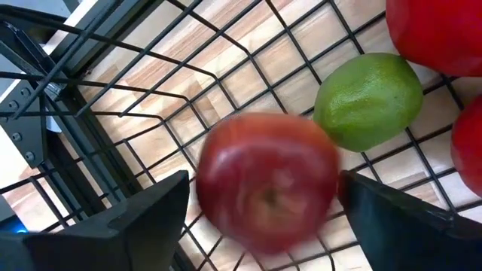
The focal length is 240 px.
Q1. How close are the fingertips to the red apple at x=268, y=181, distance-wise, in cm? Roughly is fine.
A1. The distance from the fingertips to the red apple at x=268, y=181 is 2 cm.

